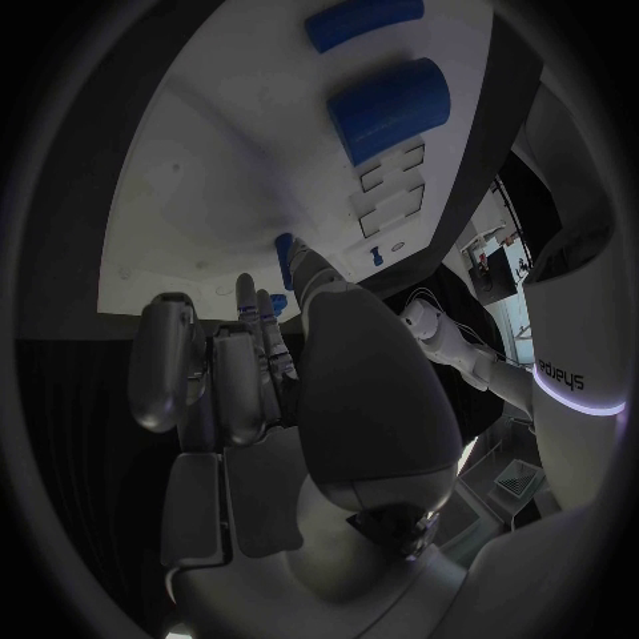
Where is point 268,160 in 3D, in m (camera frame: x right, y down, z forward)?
(-0.029, -0.078, 0.092)

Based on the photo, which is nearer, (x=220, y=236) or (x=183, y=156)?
(x=183, y=156)

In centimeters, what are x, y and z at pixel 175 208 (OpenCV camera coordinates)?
(-8.1, -5.1, 7.8)

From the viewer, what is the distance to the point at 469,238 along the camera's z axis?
3.835ft

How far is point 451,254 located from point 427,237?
57.14 inches

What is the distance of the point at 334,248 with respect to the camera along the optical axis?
0.720 feet

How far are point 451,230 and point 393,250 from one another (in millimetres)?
166

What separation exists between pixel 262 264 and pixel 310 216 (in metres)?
0.061

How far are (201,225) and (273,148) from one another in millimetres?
61

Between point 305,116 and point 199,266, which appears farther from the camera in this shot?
point 199,266

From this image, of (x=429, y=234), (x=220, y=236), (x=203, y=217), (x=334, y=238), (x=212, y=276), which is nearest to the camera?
(x=203, y=217)

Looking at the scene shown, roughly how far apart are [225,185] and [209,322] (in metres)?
0.246

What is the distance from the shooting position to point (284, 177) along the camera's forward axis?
10.9 centimetres

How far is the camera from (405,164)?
110 mm

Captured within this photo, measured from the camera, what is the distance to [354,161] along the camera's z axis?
0.256 ft

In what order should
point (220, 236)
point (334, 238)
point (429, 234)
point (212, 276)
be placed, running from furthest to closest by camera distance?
point (429, 234) > point (334, 238) > point (212, 276) > point (220, 236)

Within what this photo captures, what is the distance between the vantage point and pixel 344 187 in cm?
13.4

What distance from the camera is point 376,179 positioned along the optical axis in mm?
119

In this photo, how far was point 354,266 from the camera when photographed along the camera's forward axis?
0.290 meters

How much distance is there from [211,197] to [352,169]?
0.337 feet

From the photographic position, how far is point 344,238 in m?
0.206

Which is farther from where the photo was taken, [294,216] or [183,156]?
[294,216]

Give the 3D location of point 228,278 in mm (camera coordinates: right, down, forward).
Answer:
(-90, -33, 172)
